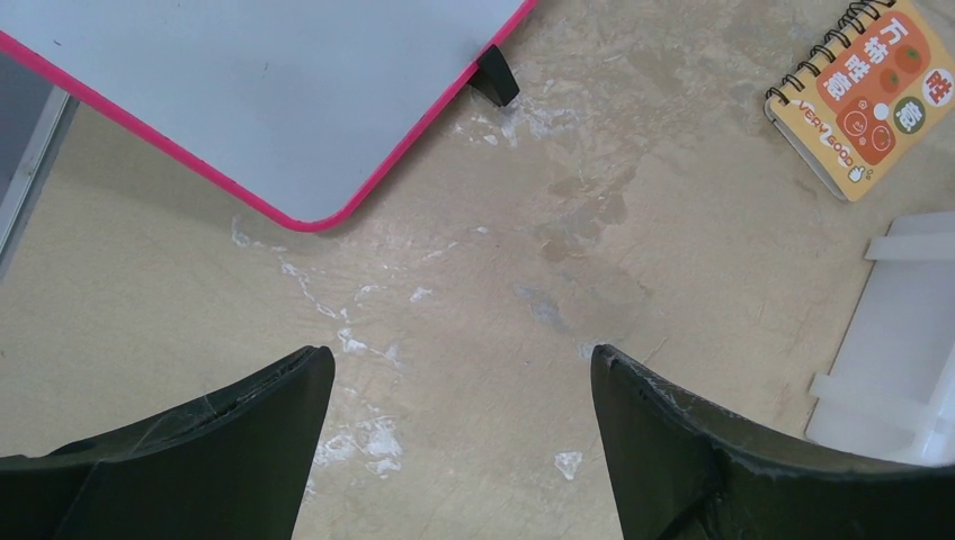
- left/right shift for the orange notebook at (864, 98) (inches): 9.1 to the right
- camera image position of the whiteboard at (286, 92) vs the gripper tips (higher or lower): higher
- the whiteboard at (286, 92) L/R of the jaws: left
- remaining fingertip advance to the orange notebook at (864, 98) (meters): 0.184
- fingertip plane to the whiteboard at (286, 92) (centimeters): 11.7
